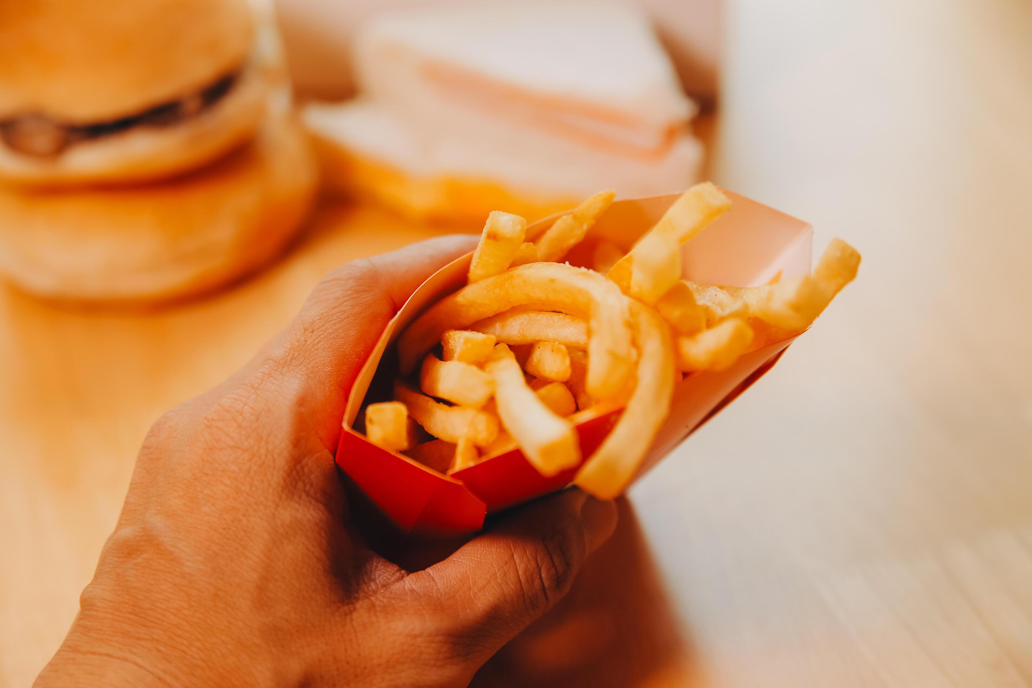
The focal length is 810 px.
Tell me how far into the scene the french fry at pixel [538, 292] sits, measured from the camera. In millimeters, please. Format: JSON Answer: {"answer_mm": 186}
